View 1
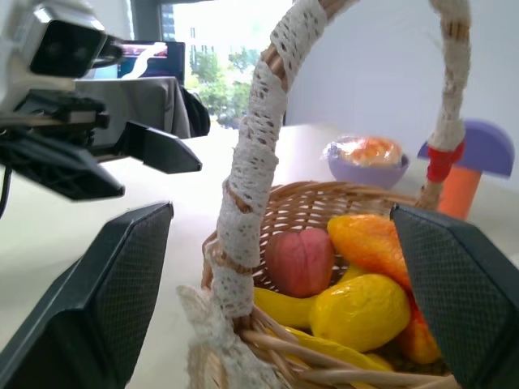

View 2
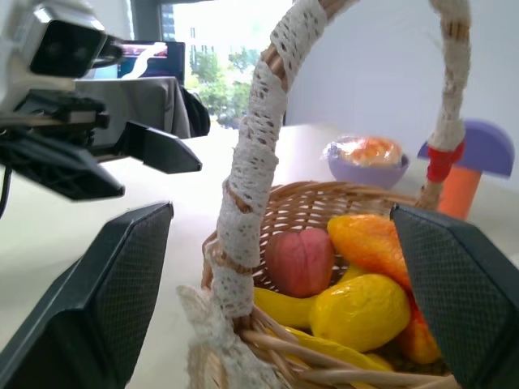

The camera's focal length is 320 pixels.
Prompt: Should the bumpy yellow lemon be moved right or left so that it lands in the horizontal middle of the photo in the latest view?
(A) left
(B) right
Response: (A)

